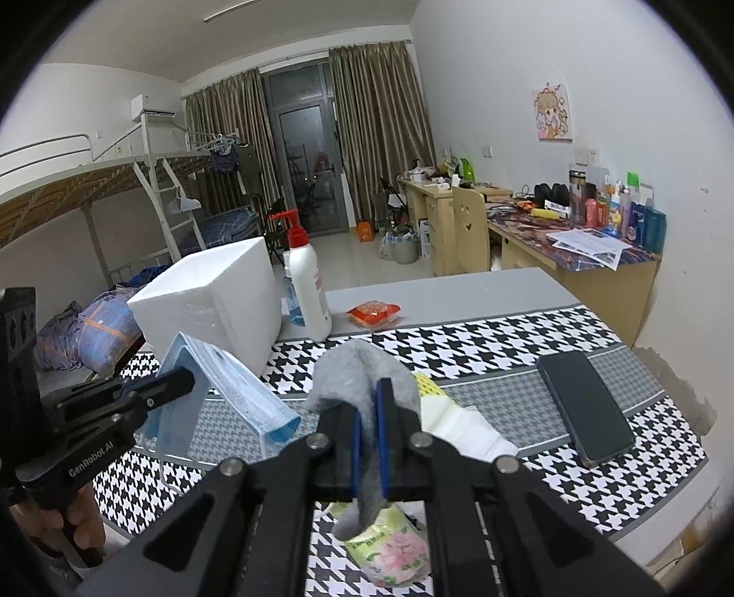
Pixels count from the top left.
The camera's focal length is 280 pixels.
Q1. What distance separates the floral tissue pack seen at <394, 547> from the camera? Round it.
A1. Roughly 15 cm.

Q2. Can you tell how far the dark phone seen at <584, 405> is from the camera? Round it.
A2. Roughly 23 cm.

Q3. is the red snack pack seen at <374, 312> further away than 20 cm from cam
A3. Yes.

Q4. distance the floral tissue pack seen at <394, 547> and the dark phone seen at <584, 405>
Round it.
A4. Roughly 24 cm.

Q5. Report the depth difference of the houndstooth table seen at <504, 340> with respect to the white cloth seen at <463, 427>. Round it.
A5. Roughly 13 cm.

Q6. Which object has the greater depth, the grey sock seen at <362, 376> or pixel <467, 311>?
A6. Pixel <467, 311>.

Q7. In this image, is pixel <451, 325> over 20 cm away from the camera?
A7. Yes.

